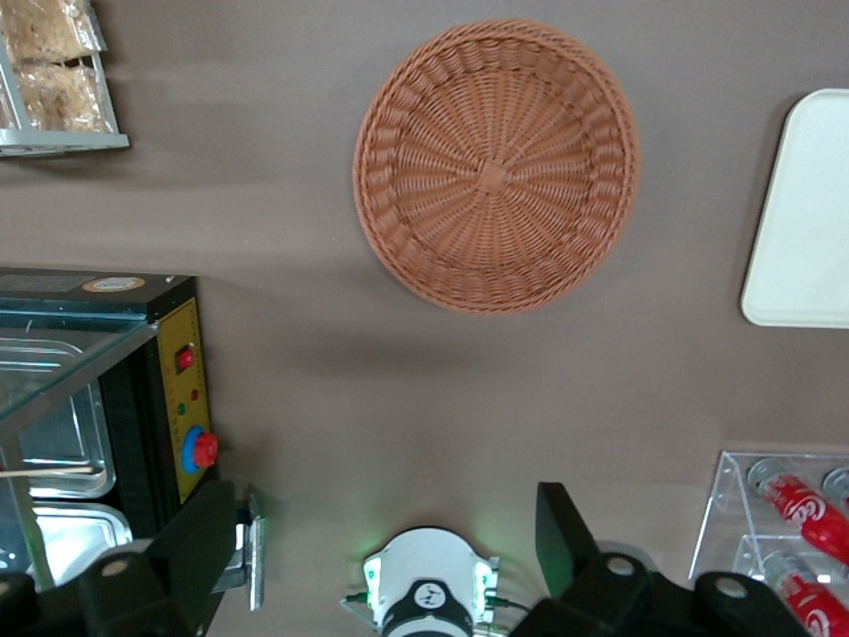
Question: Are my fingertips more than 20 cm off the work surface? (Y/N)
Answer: Y.

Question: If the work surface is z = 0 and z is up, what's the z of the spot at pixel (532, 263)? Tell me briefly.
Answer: Relative to the work surface, the height of the spot at pixel (532, 263) is 2.1 cm.

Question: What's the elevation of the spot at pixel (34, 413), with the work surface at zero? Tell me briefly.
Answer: The spot at pixel (34, 413) is 29.4 cm above the work surface.

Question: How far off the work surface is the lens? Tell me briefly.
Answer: The camera is 60.8 cm above the work surface.

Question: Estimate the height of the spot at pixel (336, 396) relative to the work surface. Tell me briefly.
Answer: Measured up from the work surface, the spot at pixel (336, 396) is at 0.0 cm.

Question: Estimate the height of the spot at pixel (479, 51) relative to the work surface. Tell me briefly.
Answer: Measured up from the work surface, the spot at pixel (479, 51) is at 4.2 cm.

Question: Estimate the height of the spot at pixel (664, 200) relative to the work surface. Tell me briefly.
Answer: Measured up from the work surface, the spot at pixel (664, 200) is at 0.0 cm.

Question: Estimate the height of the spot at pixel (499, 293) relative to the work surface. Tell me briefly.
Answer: The spot at pixel (499, 293) is 4.1 cm above the work surface.

